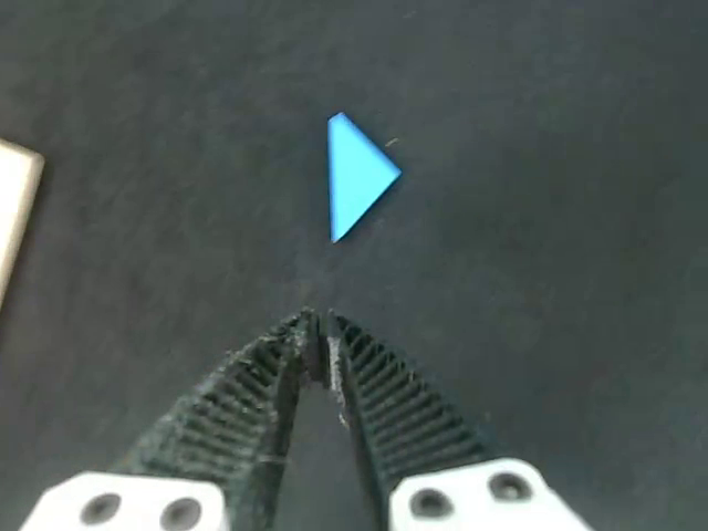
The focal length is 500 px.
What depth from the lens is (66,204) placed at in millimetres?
197

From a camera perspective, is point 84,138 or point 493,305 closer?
point 84,138

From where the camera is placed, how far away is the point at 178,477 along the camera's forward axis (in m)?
0.08

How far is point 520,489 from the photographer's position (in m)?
0.08

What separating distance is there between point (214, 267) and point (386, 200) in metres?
0.08

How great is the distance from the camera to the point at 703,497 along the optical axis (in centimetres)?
26.6

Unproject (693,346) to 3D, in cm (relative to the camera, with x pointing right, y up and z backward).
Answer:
(17.0, -4.4, -24.8)

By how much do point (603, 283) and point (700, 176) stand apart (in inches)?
2.56

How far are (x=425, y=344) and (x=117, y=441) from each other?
0.467 feet

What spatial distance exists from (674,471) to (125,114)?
0.31 m

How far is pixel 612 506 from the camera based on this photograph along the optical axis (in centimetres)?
25.9

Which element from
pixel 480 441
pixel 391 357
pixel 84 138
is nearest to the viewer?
pixel 480 441

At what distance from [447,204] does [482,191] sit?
0.054ft

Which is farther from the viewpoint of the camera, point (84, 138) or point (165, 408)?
point (165, 408)

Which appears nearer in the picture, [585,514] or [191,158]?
[191,158]

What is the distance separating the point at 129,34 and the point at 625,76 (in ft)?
0.66

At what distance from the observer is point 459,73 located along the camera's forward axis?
205 millimetres

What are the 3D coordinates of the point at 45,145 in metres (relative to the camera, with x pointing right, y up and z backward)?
(-0.115, 0.043, -0.192)

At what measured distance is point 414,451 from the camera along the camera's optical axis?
8.8cm

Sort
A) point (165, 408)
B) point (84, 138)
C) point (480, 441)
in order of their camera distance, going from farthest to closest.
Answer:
point (165, 408) > point (84, 138) > point (480, 441)

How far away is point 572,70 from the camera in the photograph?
0.692 ft

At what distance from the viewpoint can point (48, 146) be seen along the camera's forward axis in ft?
0.63

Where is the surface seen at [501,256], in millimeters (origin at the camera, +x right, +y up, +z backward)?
(69, 1, -224)
